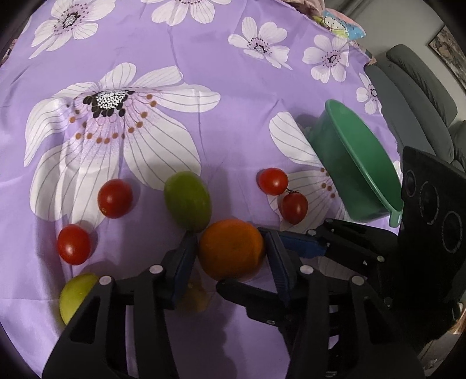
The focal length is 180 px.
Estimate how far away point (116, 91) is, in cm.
12.7
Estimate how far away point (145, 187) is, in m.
0.136
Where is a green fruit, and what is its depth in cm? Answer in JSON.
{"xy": [186, 195], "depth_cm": 11.8}
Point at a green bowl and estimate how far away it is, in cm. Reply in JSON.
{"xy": [360, 167], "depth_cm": 15.0}
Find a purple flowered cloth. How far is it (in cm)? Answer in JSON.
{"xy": [134, 91], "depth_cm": 13.7}
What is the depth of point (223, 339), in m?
0.102
